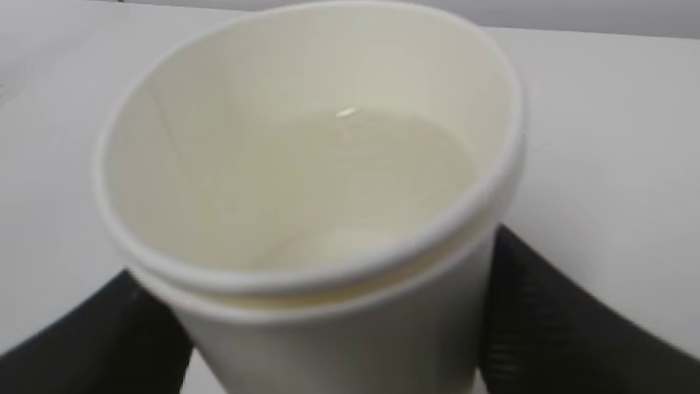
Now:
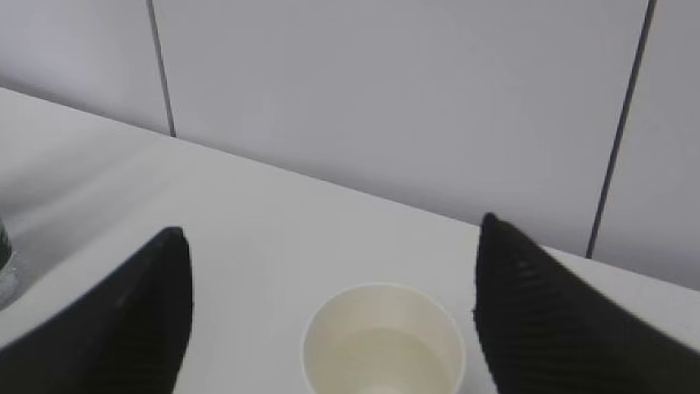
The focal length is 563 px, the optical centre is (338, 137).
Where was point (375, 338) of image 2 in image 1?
[325, 146]
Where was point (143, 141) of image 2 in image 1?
[80, 10]
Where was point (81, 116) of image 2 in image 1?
[16, 0]
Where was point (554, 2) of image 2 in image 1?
out of view
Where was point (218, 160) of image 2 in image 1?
[168, 14]
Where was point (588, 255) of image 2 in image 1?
out of view
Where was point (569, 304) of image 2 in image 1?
on the gripper
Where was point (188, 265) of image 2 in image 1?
on the gripper
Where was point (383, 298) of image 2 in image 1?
[323, 48]
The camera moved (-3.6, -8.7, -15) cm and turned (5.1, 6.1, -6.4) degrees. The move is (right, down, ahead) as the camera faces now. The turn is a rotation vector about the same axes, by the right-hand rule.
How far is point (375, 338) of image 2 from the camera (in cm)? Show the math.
In image 1: (325, 146)
Lens distortion: small
Corrected for the turn = (325, 146) rotated by (-5.1, -6.1, 6.4) degrees = (261, 192)
Parallax in y = 192 - 338 = -146 px
Pixels from centre = 192 - 137 = 55 px
Depth = (focal length * move down - pixels from centre * move ahead) / parallax = (563 * (-8.7) - 55 * (-15)) / (-146) = (-4898.1 - (-825)) / (-146) = -4073.1 / (-146) = 27.9 cm
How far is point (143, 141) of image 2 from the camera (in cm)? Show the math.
In image 1: (80, 10)
Lens distortion: small
Corrected for the turn = (80, 10) rotated by (-5.1, -6.1, 6.4) degrees = (23, 24)
Parallax in x = 23 - 143 = -120 px
Pixels from centre = 23 - 338 = -315 px
Depth = (focal length * move right - pixels from centre * move ahead) / parallax = (563 * (-3.6) - (-315) * (-15)) / (-120) = (-2026.8 - 4725) / (-120) = -6751.8 / (-120) = 56.3 cm
